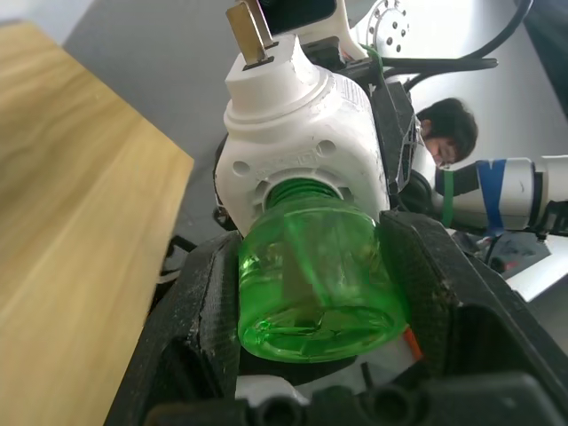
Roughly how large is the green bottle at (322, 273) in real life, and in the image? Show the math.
Real span ≈ 5.1 cm
Endpoints: (322, 184), (322, 360)
Span in the image = 360 − 184 = 176 px
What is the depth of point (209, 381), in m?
0.064
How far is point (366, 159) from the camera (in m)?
0.103
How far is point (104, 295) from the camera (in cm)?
29.3
